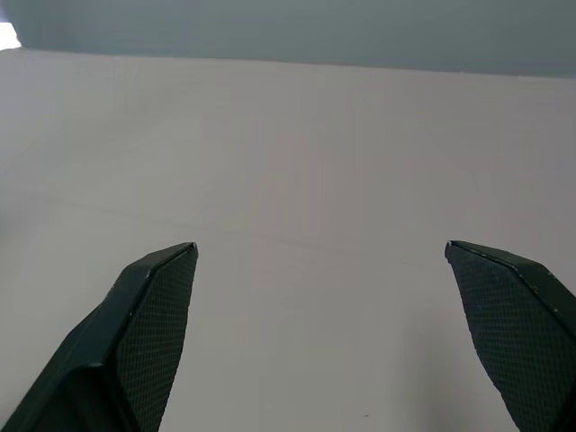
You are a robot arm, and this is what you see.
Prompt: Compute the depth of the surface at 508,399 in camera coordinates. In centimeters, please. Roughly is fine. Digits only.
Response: 7

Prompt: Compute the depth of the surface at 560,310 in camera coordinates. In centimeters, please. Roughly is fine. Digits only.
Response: 6

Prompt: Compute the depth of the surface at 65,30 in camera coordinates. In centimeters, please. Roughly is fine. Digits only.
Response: 95

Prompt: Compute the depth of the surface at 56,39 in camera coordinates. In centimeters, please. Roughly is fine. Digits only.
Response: 96

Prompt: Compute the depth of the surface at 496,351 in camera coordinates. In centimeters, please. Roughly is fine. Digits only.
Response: 8

